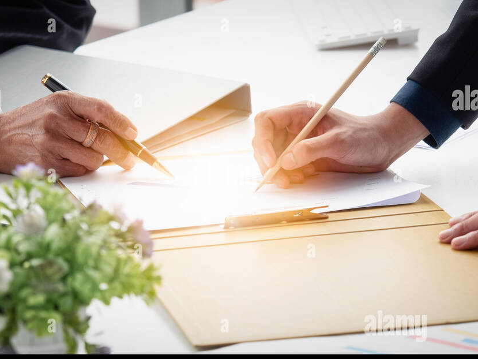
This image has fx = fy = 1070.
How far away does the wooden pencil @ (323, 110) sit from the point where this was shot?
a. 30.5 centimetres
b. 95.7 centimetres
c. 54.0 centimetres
b. 95.7 centimetres
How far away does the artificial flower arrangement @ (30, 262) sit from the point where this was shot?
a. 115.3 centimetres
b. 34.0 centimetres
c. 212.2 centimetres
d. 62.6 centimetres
d. 62.6 centimetres
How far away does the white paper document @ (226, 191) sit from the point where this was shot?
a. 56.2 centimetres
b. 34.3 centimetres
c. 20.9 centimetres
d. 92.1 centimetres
d. 92.1 centimetres
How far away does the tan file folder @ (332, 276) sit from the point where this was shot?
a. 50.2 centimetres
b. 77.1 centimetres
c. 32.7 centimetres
b. 77.1 centimetres
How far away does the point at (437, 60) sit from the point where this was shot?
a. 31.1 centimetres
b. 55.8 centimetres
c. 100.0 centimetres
c. 100.0 centimetres
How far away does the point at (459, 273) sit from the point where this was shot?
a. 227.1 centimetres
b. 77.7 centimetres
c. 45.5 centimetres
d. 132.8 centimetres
b. 77.7 centimetres
